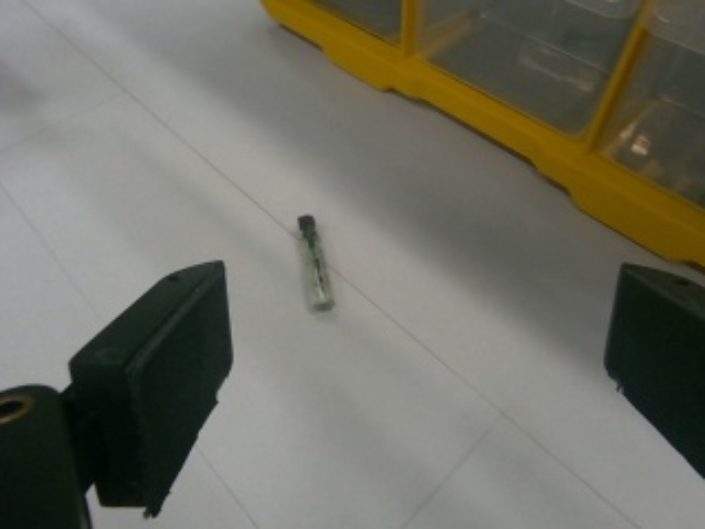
Between the point at column 120, row 206 and the point at column 384, row 499, which is nearer the lens?

The point at column 384, row 499

Locate the tube and estimate the distance from the camera (cm).

column 313, row 263, 22.6 cm

